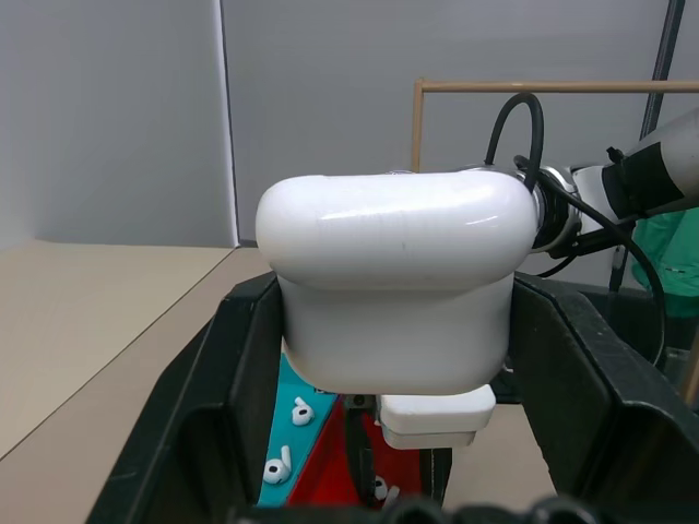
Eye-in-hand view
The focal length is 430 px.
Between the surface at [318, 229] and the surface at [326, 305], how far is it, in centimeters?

approx. 1.8 cm

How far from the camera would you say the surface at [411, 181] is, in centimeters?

approx. 8.2 cm

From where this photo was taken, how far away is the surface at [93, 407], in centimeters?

approx. 33.4 cm

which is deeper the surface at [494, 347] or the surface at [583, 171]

the surface at [583, 171]

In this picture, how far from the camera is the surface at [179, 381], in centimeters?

approx. 6.4 cm

